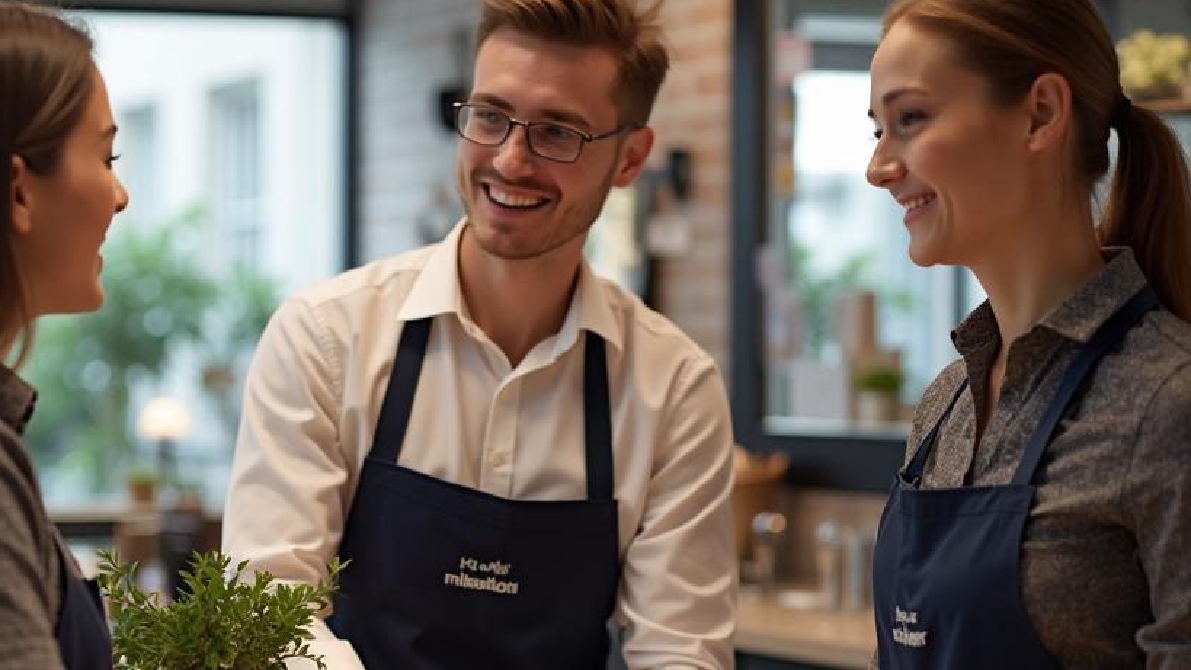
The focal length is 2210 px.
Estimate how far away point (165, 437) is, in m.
7.32
